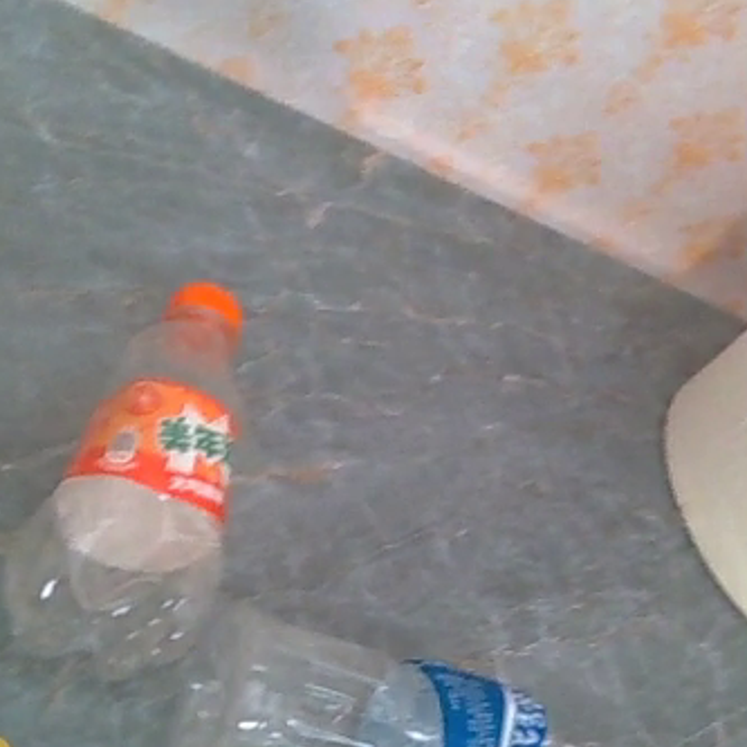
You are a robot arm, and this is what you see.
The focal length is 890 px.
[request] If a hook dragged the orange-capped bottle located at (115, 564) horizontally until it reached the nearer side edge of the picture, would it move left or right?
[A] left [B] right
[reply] [A] left
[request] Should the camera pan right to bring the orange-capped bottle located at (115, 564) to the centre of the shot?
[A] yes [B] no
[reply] [B] no
